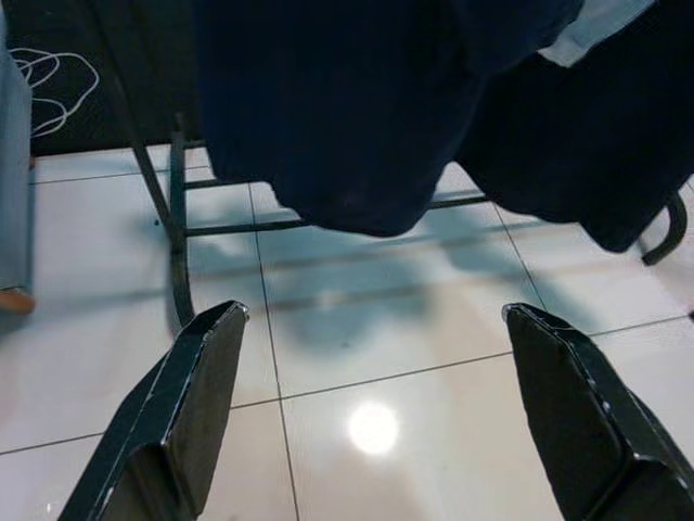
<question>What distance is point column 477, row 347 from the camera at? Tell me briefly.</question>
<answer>Around 33.3 in.</answer>
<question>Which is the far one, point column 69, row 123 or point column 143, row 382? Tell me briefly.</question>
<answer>Point column 69, row 123 is deeper.</answer>
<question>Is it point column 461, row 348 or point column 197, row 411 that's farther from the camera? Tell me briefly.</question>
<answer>Point column 461, row 348.</answer>
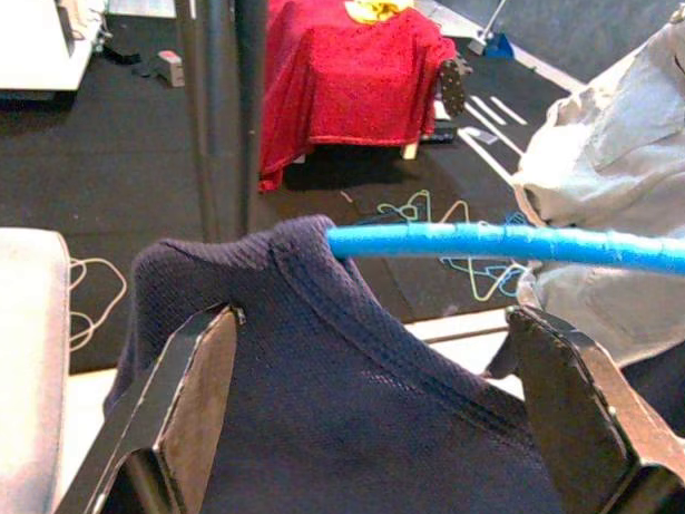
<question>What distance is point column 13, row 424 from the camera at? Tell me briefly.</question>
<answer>Around 20.6 in.</answer>
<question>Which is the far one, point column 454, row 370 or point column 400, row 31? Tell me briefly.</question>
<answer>Point column 400, row 31 is deeper.</answer>
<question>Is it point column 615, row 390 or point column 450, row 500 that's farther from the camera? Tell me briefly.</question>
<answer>Point column 450, row 500.</answer>
